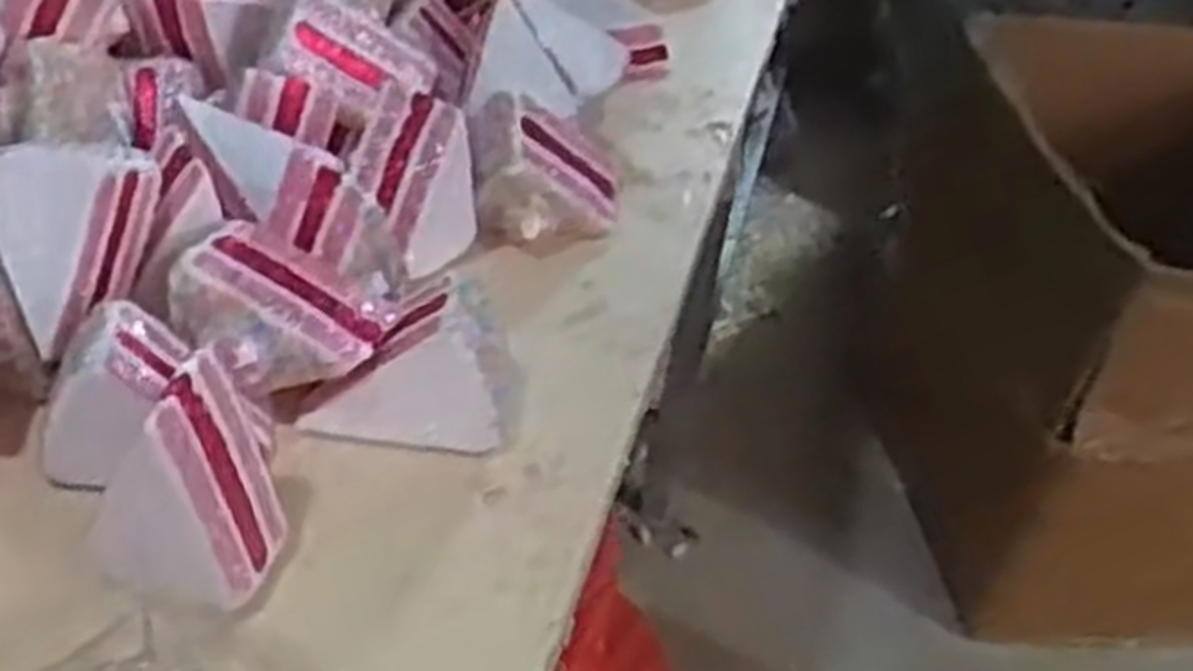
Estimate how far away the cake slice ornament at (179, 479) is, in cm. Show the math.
Edge pixels: (228, 372), (111, 576)
Actual size ~ 8.8 cm
Size in the image = sqrt((228 - 111)**2 + (576 - 372)**2) = 235 px
Focal length ~ 1380 px
Depth = focal length * actual size / size in the image = 1380 * 8.8 / 235 = 51.7 cm
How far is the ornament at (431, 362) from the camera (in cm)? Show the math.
Edge pixels: (303, 399), (519, 397)
Actual size ~ 9.4 cm
Size in the image = sqrt((519 - 303)**2 + (399 - 397)**2) = 216 px
Depth = focal length * actual size / size in the image = 1380 * 9.4 / 216 = 60.1 cm
